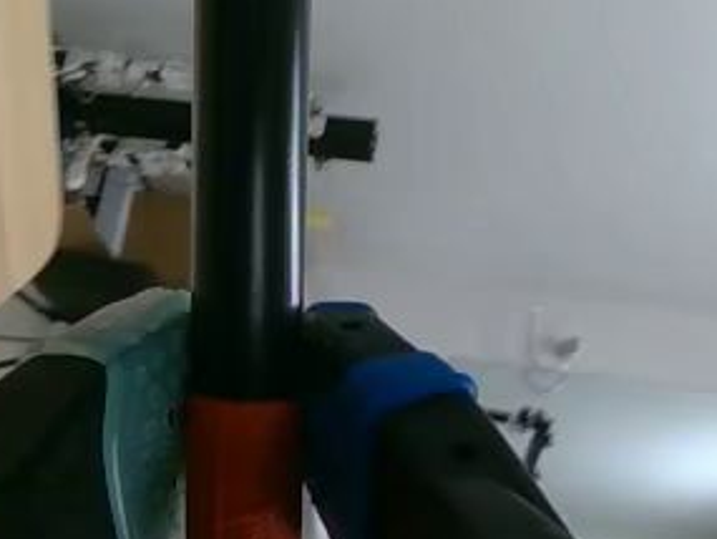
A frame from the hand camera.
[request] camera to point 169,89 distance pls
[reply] 180.1cm.
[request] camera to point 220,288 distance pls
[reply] 11.2cm.
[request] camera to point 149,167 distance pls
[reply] 205.6cm.
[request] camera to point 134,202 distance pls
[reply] 226.2cm.
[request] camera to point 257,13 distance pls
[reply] 10.8cm.
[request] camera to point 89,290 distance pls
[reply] 218.9cm.
